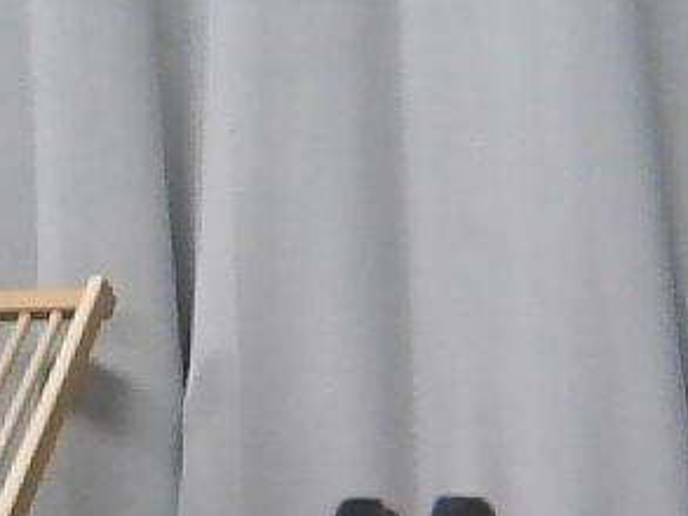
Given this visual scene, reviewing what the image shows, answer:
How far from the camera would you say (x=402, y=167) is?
2.591 ft

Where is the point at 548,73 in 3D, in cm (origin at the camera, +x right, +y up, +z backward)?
(13.0, 11.8, -73.1)

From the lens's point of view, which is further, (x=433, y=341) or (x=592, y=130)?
(x=433, y=341)

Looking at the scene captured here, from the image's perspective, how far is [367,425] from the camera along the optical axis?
0.789 metres

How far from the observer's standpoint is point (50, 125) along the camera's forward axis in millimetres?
803

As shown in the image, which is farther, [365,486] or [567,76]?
[365,486]

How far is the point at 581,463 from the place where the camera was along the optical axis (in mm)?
749

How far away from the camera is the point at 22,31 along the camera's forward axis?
81.9cm

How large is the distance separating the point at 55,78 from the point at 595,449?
43.8 centimetres

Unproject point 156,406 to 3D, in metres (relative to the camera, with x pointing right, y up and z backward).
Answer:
(-0.130, -0.103, -0.814)

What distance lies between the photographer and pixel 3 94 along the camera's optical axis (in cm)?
83.3

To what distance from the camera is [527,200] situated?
0.748 m

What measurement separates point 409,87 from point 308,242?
12.5 cm

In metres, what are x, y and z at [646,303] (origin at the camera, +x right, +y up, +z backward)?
(0.194, -0.029, -0.733)

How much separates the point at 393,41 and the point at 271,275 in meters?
0.179

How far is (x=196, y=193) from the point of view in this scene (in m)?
0.806

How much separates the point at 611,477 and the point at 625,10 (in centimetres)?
30.0

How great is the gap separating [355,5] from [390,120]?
8.0 centimetres

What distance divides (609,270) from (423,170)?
14.4cm

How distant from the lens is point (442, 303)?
0.791 meters

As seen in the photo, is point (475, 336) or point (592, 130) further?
point (475, 336)
